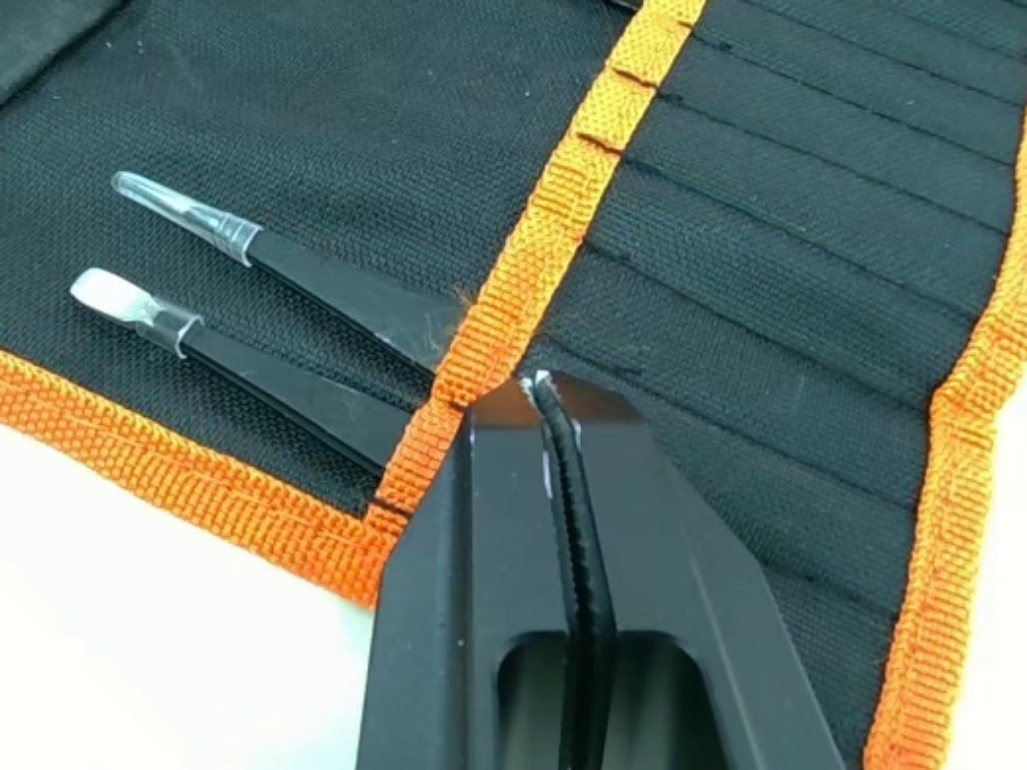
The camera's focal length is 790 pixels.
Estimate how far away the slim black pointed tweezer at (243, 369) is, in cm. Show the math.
Real span ~ 5.2 cm
Opposite edges: (72, 284), (396, 446)
Apparent span = sqrt((396 - 72)**2 + (446 - 284)**2) = 362 px
Distance from the camera = focal length * real span / apparent span = 790 * 5.2 / 362 = 11.3 cm
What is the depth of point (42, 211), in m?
0.117
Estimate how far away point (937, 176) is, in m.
0.125
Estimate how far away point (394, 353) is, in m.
0.108
